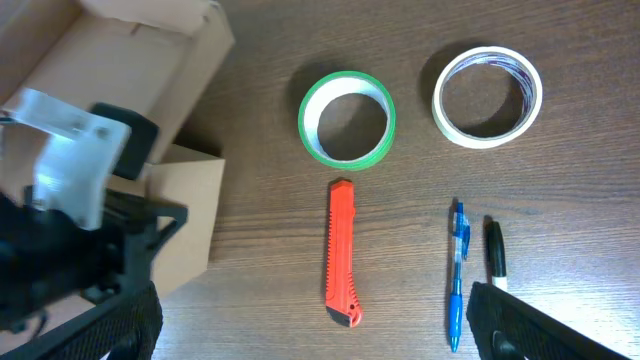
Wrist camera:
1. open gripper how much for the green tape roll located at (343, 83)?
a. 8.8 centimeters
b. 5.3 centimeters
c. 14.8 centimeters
a.
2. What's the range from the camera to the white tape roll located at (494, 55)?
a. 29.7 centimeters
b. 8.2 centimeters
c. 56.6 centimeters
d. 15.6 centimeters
a.
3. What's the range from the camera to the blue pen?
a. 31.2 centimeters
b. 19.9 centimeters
a.
